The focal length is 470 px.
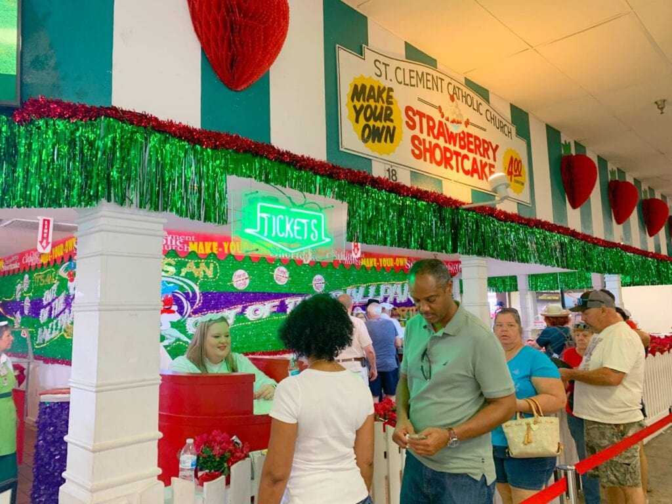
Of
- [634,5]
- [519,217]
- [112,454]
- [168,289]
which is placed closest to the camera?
[112,454]

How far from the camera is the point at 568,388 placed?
3252mm

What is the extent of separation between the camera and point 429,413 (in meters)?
1.80

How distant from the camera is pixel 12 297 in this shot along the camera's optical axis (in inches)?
302

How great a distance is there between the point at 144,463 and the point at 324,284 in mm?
5624

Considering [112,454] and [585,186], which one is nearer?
[112,454]

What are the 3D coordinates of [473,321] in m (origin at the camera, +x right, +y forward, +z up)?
(0.53, 1.80, -0.27)

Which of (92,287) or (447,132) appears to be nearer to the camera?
(92,287)

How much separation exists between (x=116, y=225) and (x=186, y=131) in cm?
54

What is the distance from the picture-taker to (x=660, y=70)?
183 inches

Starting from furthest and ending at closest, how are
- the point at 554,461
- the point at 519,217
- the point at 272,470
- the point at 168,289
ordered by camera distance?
the point at 168,289, the point at 519,217, the point at 554,461, the point at 272,470

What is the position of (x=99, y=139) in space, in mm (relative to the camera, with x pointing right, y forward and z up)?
(-987, 1953, 469)

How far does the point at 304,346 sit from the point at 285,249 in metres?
1.05

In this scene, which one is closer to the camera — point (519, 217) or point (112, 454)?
point (112, 454)

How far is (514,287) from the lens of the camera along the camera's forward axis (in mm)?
9969

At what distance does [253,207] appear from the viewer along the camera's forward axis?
2.44 m

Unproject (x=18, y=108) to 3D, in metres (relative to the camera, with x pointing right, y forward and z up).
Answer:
(-1.30, 1.91, 0.58)

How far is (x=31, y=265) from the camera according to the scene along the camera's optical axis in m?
6.79

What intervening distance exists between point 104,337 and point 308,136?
5.86 ft

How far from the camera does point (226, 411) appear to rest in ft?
8.40

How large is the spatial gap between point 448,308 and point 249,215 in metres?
1.15

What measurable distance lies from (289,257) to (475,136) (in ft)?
9.14

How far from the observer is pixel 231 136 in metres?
2.39
